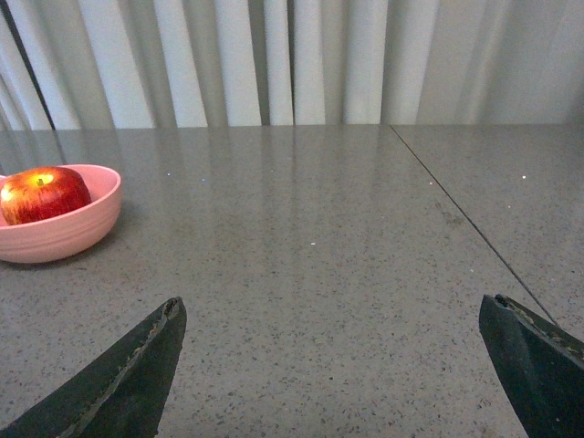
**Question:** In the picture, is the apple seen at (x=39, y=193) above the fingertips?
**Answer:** Yes.

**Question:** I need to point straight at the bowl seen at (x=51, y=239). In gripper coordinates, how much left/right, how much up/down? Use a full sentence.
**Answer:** It's 20.1 cm to the left and 8.6 cm down in the gripper's frame.

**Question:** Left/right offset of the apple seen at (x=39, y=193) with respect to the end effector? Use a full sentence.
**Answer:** Relative to the jaws, the side-to-side position of the apple seen at (x=39, y=193) is 22.5 cm to the left.

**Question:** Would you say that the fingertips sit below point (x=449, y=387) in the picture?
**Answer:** No.

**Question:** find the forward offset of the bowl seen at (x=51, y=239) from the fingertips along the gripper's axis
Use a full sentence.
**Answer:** Projected onto the approach axis, the distance from the fingertips to the bowl seen at (x=51, y=239) comes to 16.6 cm.

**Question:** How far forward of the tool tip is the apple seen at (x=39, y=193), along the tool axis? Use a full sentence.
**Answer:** Looking down the gripper's axis, the fingertips are behind the apple seen at (x=39, y=193) by 20.3 cm.

